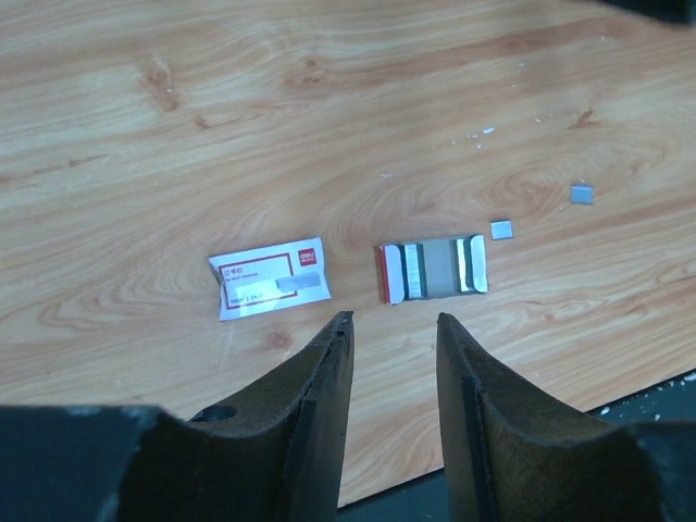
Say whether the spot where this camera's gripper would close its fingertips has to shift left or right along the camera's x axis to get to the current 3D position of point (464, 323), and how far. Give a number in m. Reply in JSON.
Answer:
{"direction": "right", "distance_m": 0.065}

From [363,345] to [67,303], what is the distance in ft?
0.58

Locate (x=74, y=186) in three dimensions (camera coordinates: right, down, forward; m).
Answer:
(-0.158, -0.043, 0.292)

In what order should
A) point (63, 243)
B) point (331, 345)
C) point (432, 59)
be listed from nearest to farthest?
point (331, 345)
point (63, 243)
point (432, 59)

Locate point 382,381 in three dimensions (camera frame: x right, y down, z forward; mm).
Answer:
(23, 79, 307)

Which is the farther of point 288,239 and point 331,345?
point 288,239

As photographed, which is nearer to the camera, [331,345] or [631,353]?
[331,345]

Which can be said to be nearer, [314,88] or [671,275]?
[314,88]

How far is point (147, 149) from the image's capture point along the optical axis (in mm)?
296

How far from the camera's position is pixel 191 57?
299 millimetres

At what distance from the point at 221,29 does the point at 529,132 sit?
21.2cm

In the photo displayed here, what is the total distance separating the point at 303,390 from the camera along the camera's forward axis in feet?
0.28

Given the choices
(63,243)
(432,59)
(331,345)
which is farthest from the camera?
(432,59)

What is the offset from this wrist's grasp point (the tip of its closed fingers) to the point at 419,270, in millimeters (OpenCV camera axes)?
(32, -13, 158)

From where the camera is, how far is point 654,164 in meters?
0.33

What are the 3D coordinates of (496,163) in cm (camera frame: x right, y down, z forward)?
(10.3, -6.7, 31.6)

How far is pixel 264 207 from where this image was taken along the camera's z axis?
0.989ft

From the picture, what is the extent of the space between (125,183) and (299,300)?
12.4 cm

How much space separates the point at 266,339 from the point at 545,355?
0.19 meters

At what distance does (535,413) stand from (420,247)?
0.781ft

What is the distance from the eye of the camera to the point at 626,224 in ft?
1.06

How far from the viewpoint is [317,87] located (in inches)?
12.02

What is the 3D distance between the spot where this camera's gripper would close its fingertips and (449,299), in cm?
17.2

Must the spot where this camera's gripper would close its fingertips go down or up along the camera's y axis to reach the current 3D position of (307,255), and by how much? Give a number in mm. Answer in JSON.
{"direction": "up", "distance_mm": 22}

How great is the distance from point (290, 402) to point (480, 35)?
0.31m

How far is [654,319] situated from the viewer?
12.82 inches

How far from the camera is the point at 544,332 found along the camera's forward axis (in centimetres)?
31.7
